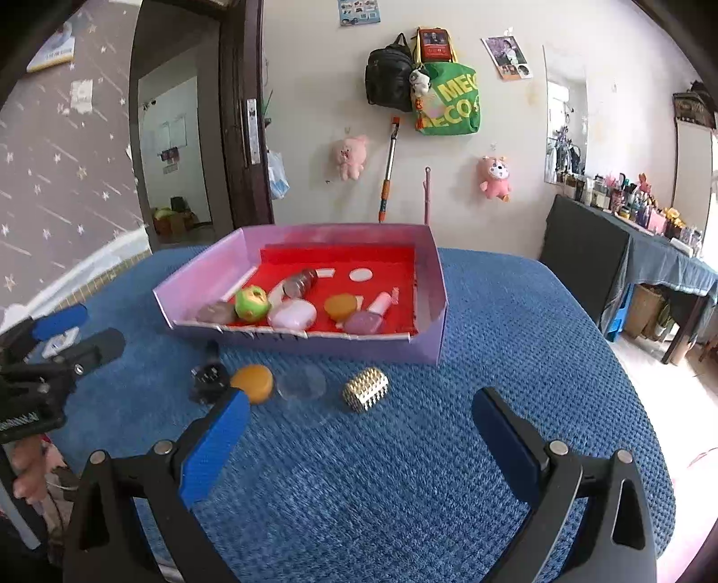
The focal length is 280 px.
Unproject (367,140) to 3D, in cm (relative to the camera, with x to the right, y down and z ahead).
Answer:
(4.1, -89.4, 124.6)

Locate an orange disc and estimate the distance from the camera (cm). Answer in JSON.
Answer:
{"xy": [253, 381], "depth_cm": 22.2}

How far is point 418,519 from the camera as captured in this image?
0.135 metres

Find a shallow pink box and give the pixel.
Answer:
(433, 268)

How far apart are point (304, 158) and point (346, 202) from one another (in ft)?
1.176

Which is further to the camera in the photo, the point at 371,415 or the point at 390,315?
the point at 390,315

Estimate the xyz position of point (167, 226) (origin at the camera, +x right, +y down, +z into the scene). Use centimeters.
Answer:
(-322.6, -142.7, 365.0)

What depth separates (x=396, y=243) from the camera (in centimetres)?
41.6

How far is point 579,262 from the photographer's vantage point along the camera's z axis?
1013 mm

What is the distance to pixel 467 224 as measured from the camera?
1.399 meters

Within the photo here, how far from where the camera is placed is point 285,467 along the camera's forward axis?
171mm

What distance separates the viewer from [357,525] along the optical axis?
0.135 meters

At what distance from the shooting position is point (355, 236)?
42.0 cm

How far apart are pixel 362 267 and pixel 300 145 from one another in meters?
1.285

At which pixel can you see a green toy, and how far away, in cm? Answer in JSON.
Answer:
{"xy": [251, 304], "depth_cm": 29.9}

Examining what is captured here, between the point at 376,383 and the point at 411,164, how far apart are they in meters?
1.371

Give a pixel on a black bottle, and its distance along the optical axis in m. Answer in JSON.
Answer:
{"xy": [208, 376], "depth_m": 0.222}

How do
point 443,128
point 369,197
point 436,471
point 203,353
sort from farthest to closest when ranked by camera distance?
1. point 369,197
2. point 443,128
3. point 203,353
4. point 436,471

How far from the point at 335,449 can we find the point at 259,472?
0.060m

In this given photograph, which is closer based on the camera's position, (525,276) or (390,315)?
(390,315)

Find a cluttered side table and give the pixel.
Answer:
(628, 242)

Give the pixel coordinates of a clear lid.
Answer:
[300, 381]

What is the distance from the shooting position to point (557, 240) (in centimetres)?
120.9
